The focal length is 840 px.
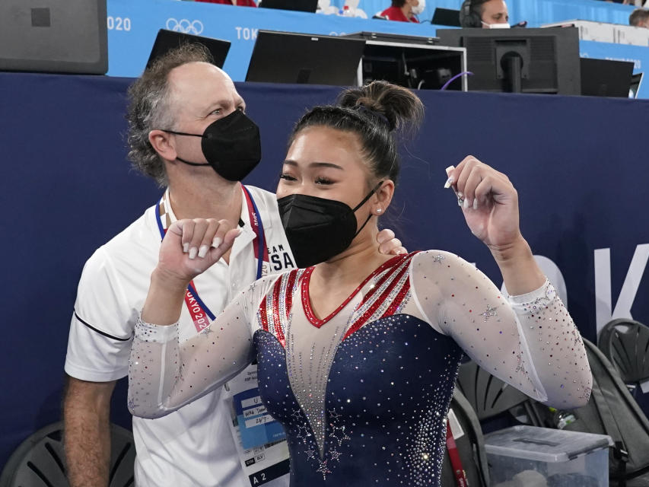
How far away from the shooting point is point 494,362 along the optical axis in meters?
1.62

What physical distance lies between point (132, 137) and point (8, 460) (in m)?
1.09

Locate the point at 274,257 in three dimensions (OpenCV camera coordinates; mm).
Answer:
(-147, 41, 2460)

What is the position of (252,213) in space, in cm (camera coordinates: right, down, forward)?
(-22, -9, 252)

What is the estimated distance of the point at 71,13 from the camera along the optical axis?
110 inches

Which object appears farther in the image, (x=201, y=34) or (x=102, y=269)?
(x=201, y=34)

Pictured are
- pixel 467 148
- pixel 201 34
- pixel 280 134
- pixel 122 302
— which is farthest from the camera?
pixel 201 34

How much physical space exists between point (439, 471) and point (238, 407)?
63 cm

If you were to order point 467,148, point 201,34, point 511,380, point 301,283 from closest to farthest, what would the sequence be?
point 511,380 → point 301,283 → point 467,148 → point 201,34

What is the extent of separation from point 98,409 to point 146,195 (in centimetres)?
94

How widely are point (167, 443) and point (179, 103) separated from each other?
99 cm

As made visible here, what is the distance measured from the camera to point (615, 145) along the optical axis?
4.80 m

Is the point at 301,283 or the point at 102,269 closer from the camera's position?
the point at 301,283

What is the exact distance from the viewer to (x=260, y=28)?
6.63 m

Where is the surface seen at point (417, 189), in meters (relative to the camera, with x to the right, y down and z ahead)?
(0.44, -0.26, 3.96)

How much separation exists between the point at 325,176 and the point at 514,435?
248 cm

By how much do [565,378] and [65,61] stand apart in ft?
6.65

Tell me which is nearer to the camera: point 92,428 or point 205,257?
point 205,257

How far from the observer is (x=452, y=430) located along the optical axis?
2.77 m

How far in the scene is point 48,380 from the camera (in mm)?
2808

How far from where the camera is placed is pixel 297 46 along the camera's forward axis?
161 inches

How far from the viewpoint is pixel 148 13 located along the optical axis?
5864 millimetres

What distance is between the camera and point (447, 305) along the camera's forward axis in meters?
1.68
